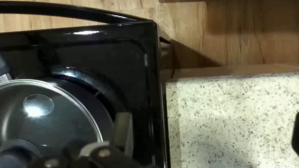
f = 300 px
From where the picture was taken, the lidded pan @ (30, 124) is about 44.8 centimetres away.
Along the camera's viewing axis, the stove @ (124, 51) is 45.8 centimetres out.
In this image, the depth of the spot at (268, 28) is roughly 133.2 centimetres.
